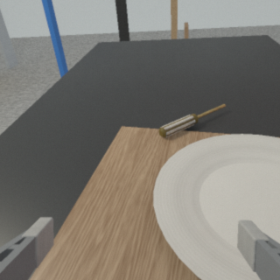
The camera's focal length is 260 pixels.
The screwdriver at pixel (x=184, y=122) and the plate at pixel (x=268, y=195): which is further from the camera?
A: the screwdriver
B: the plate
A
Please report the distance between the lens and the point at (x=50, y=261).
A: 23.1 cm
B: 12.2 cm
A
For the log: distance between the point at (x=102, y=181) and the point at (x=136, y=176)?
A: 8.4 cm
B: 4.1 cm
B
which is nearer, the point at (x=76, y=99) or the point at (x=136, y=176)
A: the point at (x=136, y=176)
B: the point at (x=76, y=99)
A
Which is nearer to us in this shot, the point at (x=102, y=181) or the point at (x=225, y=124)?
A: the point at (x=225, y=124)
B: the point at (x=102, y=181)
B
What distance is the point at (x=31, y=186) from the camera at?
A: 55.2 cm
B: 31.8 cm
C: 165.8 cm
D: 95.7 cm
B
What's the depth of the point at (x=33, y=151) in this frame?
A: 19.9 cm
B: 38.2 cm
B
